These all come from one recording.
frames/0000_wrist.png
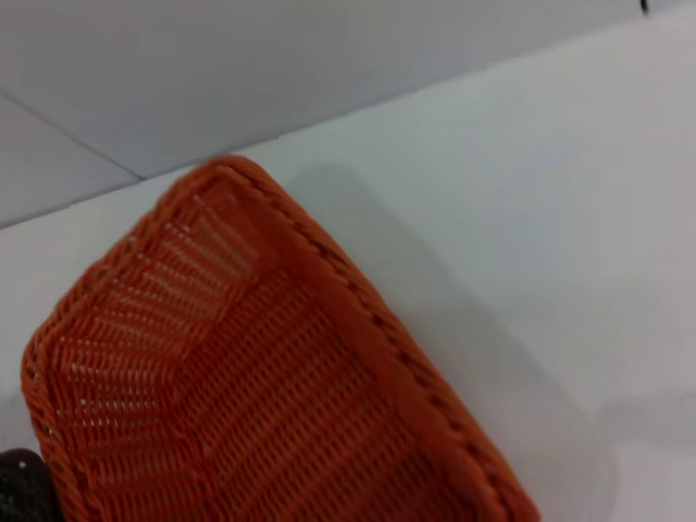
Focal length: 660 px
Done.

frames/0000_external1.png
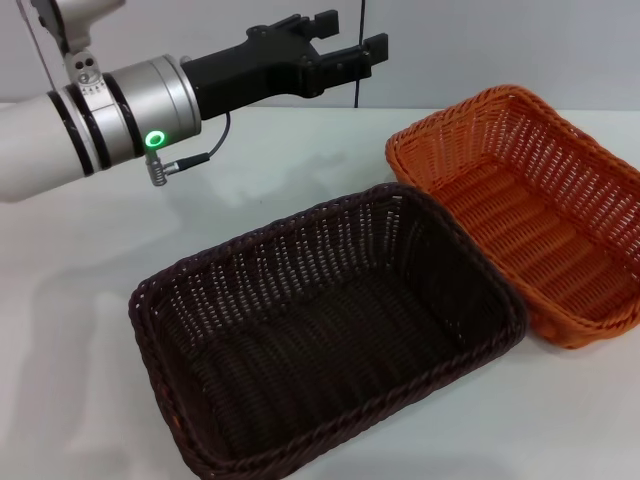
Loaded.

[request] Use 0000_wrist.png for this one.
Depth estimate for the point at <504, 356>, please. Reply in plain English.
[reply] Measured from the camera, the point at <504, 356> is 35.8 cm away.
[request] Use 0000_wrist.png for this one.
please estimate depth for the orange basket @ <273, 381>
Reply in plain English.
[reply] Along the camera's viewing axis, the orange basket @ <273, 381> is 40.5 cm out.
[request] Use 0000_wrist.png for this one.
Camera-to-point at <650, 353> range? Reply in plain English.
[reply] The camera's distance to the point at <650, 353> comes out to 32.6 cm.
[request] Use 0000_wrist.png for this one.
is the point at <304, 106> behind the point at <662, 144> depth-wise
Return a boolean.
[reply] true
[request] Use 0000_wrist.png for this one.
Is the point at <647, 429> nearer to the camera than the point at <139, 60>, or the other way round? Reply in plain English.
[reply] Of the point at <647, 429> and the point at <139, 60>, the one nearer the lens is the point at <647, 429>.
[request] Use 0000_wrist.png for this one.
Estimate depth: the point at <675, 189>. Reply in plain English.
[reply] From where the picture was taken, the point at <675, 189> is about 34.8 cm away.
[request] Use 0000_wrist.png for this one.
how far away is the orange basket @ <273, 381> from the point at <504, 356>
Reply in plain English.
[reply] From the point at <504, 356> to the orange basket @ <273, 381> it is 14.1 cm.
